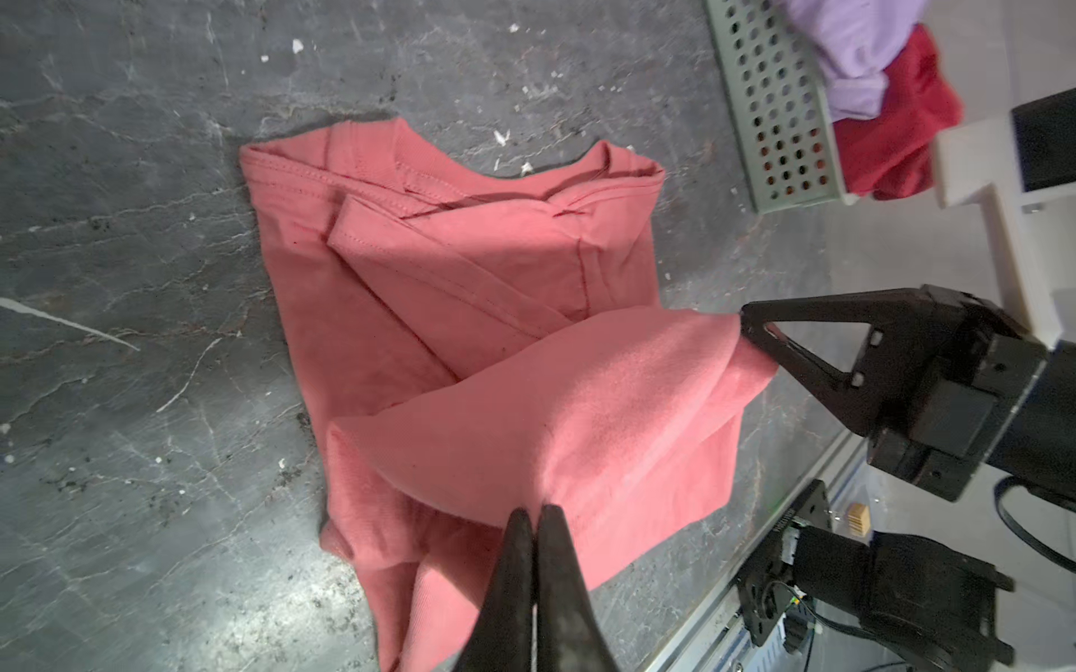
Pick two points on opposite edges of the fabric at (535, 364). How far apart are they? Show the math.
Real size ~ 23.7 cm
Endpoints: (309, 412), (737, 322)
Size in pixels = sqrt((737 - 309)**2 + (412 - 322)**2) = 437 px
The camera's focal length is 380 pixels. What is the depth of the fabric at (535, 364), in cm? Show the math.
Distance from the camera = focal length * real size / size in pixels = 380 * 23.7 / 437 = 20.6 cm
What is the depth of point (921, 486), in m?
0.156
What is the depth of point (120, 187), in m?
0.146
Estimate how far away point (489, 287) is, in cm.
21.9
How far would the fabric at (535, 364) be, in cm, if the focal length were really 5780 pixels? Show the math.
Distance from the camera = focal length * real size / size in pixels = 5780 * 23.7 / 437 = 313.5 cm
